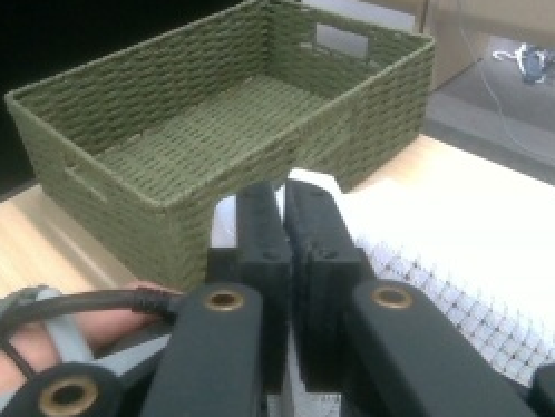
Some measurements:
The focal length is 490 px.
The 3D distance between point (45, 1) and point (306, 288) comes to 31.6 in.
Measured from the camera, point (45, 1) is 27.9 in away.
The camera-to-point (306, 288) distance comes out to 3.1 in.
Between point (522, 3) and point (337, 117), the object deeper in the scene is point (522, 3).
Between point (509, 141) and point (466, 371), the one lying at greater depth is point (509, 141).
